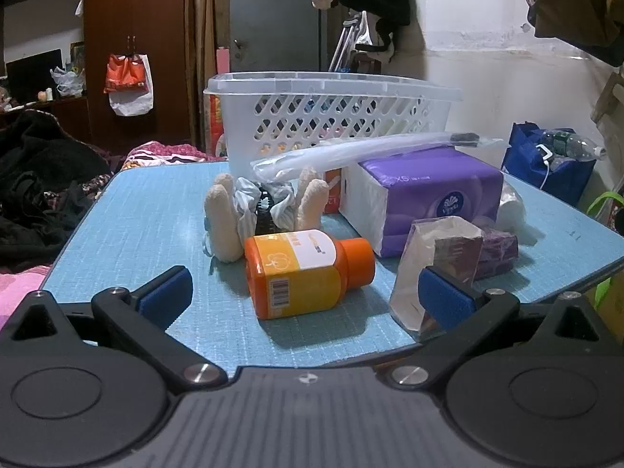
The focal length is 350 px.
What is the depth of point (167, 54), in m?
2.17
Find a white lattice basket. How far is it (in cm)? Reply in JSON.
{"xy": [329, 118], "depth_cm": 34.3}
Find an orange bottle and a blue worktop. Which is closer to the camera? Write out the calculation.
Orange bottle: at (305, 274), depth ≈ 19.5 cm
Blue worktop: at (153, 203), depth ≈ 36.1 cm
Depths: 19.5 < 36.1
Closer to the camera: orange bottle
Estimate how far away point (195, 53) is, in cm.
245.0
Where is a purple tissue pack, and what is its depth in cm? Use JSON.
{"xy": [433, 194], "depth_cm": 25.2}
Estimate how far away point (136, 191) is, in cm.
39.2
